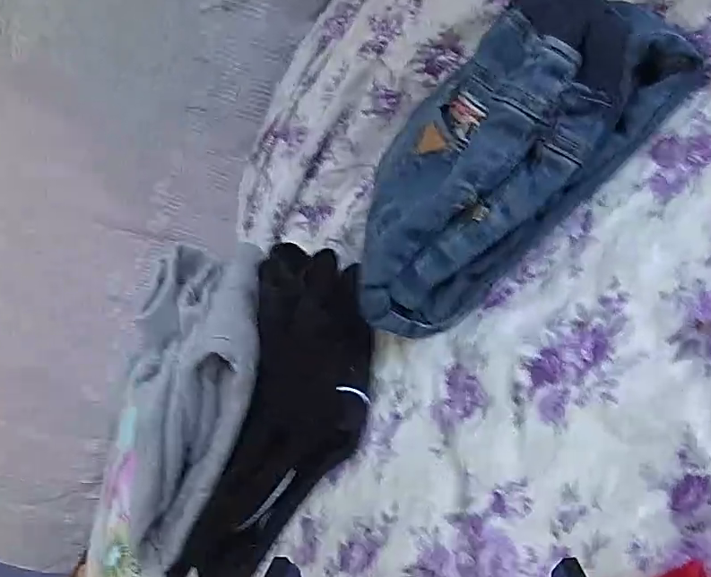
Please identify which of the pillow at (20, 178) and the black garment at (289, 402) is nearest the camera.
The black garment
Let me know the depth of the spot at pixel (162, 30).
About 58.0 cm
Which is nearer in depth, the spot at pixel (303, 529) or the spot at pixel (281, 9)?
The spot at pixel (303, 529)
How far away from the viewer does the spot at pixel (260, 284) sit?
About 42.7 cm
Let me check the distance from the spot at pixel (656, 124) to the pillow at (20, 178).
About 79.1 cm
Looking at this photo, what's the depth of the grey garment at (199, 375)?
About 37.4 cm
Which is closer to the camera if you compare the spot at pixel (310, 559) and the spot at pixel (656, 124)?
The spot at pixel (656, 124)
